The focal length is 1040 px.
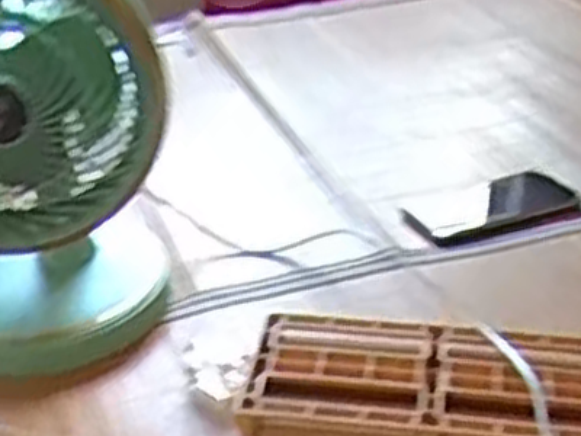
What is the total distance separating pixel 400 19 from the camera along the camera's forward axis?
5.062 ft

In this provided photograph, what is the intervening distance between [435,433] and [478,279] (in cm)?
21.6

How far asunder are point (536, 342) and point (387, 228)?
0.266 meters

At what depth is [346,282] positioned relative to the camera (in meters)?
0.894

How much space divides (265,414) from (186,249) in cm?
30.5

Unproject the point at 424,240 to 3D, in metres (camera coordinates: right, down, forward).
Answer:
(0.126, 0.021, 0.977)

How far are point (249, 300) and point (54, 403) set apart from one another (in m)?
0.189

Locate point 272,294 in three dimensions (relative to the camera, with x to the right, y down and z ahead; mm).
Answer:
(-16, 65, 890)

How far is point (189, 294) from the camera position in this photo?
3.011 ft

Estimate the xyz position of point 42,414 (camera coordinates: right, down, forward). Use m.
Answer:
(-0.184, 0.146, 0.770)

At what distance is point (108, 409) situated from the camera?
76.9cm

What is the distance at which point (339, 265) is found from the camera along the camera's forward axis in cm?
89.2

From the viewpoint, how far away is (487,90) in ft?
4.292

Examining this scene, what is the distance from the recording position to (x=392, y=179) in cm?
120.1

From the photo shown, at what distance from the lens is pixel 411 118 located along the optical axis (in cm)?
118.7

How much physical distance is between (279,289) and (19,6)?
315 millimetres

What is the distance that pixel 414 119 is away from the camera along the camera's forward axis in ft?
3.889

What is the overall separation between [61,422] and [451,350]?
0.292m
